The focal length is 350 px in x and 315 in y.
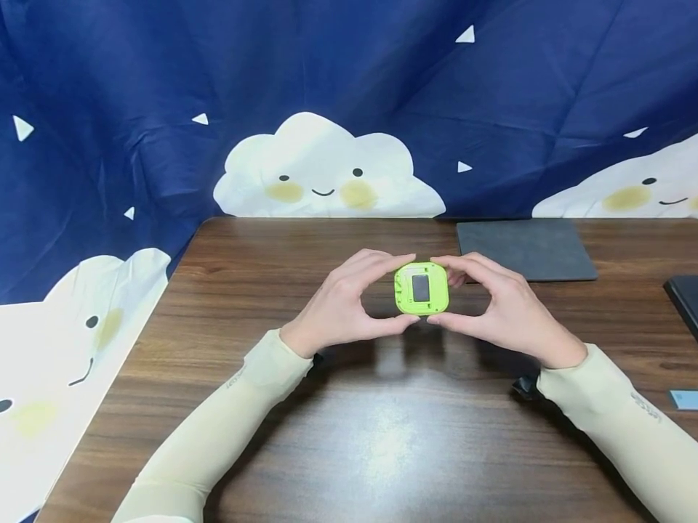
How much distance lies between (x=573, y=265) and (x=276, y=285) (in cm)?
52.0

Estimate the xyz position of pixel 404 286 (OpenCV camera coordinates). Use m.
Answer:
(0.065, 0.032, 0.403)

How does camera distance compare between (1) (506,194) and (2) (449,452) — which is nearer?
(2) (449,452)

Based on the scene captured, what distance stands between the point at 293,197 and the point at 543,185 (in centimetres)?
46.7

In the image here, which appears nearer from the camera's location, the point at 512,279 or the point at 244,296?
the point at 512,279

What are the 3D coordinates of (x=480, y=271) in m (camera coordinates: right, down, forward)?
(0.146, 0.012, 0.375)

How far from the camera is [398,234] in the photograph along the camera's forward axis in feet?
2.31

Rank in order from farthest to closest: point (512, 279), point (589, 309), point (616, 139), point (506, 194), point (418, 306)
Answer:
point (506, 194)
point (589, 309)
point (616, 139)
point (418, 306)
point (512, 279)

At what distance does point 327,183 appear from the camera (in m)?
0.68

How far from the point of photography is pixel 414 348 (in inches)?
20.84

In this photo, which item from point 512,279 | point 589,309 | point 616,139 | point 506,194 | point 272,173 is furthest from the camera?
point 272,173

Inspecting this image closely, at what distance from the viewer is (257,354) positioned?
411 millimetres

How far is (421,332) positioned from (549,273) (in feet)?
0.80

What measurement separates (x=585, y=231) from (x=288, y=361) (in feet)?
1.95

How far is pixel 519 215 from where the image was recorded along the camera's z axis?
2.167ft

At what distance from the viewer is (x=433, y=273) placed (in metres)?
0.40

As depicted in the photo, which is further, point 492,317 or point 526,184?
point 526,184

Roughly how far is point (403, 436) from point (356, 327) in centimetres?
19.7

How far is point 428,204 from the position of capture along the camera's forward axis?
2.136 feet

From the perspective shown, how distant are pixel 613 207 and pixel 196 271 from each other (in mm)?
815

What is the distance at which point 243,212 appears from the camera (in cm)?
77.9

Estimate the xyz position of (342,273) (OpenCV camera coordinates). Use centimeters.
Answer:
(-0.6, 1.5, 39.8)

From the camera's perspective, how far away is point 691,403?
416mm
